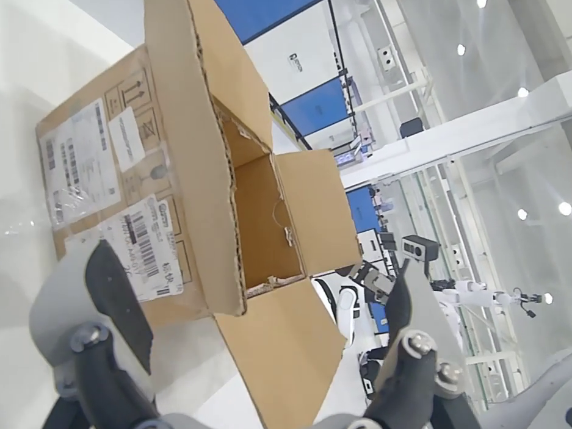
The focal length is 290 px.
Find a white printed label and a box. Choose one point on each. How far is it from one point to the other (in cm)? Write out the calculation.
White printed label: pixel (80, 177), depth ≈ 27.2 cm
Box: pixel (159, 159), depth ≈ 23.4 cm
Offset across the image ≈ 9.0 cm
Depth offset = 27.2 - 23.4 = 3.8 cm
Straight-line distance = √(offset across the image² + depth offset²) = √(9.0² + 3.8²) = 9.8 cm
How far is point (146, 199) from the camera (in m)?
0.242
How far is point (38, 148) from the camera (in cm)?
29.3
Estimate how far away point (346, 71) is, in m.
3.586
